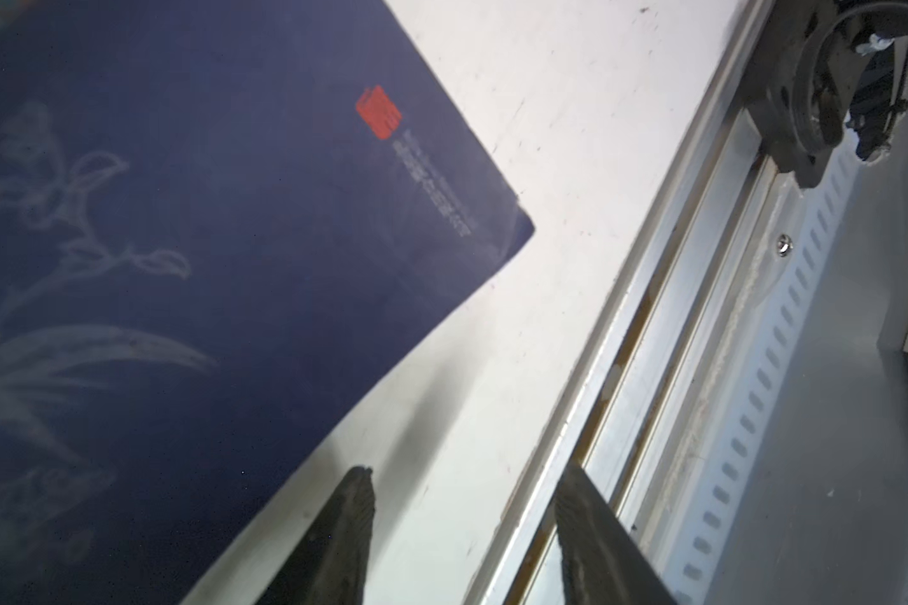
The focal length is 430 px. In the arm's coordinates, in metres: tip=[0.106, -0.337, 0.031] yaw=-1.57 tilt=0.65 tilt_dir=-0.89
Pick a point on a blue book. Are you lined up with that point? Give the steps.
Blue book: pixel (189, 198)
Spot straight below the gripper: (422, 433)
Offset right in the image ≈ -0.051 m
Offset up in the image ≈ 0.060 m
Image right, in the arm's axes = (cos(yaw), sin(yaw)) = (cos(-1.57), sin(-1.57)) = (0.001, -1.000)
Image up, in the arm's axes = (-sin(yaw), cos(yaw)) = (1.000, 0.001)
Move = offset right × image right + offset up × image up = -0.051 × (0.001, -1.000) + 0.060 × (1.000, 0.001) = (0.060, 0.051) m
New position = tip + move = (0.106, -0.337) + (0.060, 0.051) = (0.166, -0.286) m
Length of the move = √(0.060² + 0.051²) = 0.079 m
Lined up (within 0.02 m)? 0.079 ≥ 0.02, so no
